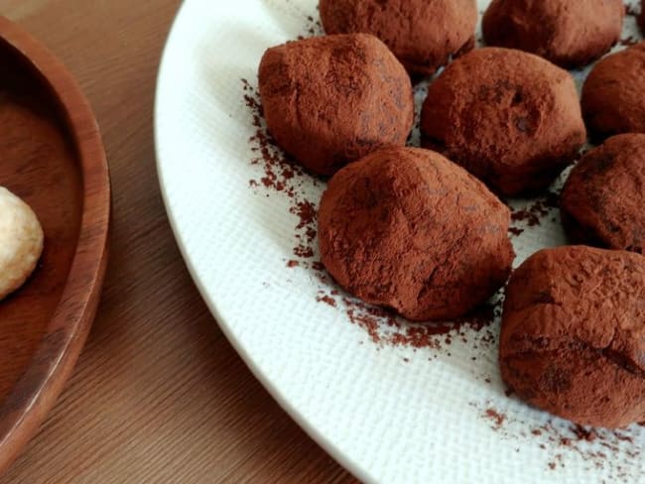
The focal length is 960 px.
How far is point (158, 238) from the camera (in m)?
0.163
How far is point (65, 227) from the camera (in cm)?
15.5
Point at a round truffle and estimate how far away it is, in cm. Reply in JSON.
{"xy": [414, 234], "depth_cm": 14.3}
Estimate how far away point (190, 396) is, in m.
0.146
